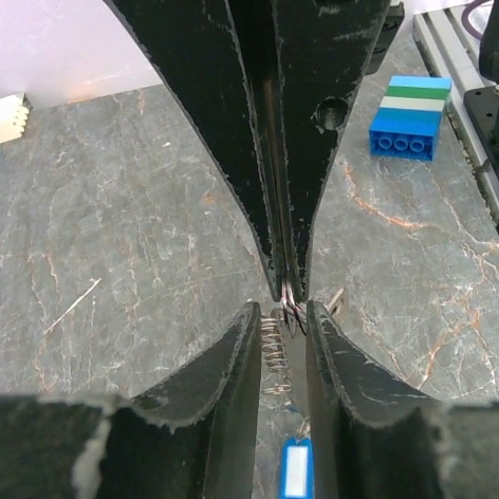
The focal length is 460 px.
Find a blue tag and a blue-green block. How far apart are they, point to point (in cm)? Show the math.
Blue tag: at (295, 481), depth ≈ 28.4 cm
Blue-green block: at (410, 115), depth ≈ 45.6 cm
Gap across the image ≈ 30.4 cm
Depth gap = 45.6 - 28.4 = 17.2 cm
Distance = sqrt(gap across the image^2 + depth gap^2) = sqrt(30.4^2 + 17.2^2) = 34.9 cm
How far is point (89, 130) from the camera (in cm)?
61.4
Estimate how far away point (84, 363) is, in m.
0.39
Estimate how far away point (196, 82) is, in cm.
9.7
